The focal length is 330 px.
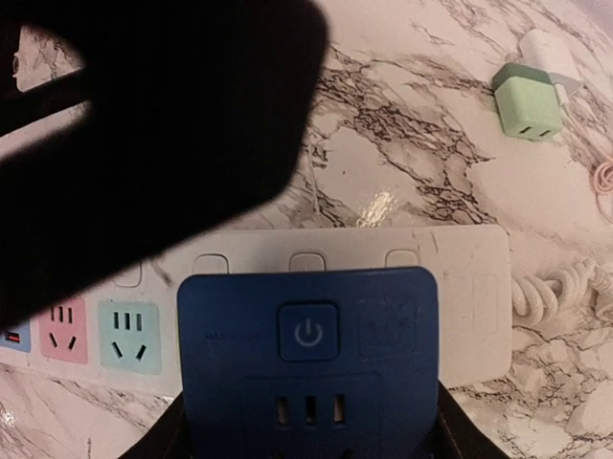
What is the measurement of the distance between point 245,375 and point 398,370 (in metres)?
0.033

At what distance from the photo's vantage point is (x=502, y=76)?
0.566 ft

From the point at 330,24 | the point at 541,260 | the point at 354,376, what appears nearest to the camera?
the point at 354,376

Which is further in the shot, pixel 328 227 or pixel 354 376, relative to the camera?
pixel 328 227

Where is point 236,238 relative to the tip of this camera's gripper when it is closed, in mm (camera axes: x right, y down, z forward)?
(-28, -47, 47)

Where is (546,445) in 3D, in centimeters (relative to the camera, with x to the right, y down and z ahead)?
(17.2, 15.1, 14.9)

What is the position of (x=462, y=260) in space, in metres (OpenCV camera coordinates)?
(0.073, 0.015, 0.136)

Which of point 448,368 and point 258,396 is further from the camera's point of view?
point 448,368

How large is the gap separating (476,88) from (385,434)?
0.216 metres

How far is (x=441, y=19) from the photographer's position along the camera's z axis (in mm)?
200

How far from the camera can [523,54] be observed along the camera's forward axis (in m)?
0.192

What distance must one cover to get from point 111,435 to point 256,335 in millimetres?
170

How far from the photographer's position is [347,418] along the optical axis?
63 mm

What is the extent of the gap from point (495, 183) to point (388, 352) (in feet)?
0.531

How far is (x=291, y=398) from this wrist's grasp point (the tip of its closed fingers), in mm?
33

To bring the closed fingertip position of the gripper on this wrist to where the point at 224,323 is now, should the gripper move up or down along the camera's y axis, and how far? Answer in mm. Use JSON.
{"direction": "up", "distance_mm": 31}

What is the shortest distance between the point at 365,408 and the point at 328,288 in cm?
2.8

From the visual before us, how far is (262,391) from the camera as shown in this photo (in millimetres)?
65

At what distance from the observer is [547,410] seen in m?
0.153

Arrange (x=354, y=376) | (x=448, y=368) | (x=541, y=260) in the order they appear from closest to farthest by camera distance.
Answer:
(x=354, y=376) → (x=448, y=368) → (x=541, y=260)

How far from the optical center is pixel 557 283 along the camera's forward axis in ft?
0.515

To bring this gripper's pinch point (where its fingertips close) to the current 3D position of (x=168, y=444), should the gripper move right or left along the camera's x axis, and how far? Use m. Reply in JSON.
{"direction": "left", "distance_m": 0.029}

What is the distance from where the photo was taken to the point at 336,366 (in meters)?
0.065

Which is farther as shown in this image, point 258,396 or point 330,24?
point 330,24

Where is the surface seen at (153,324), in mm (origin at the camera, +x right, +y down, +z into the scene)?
(-65, 43, 134)

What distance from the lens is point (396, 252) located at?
0.450ft

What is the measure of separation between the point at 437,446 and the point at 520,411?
0.157 metres
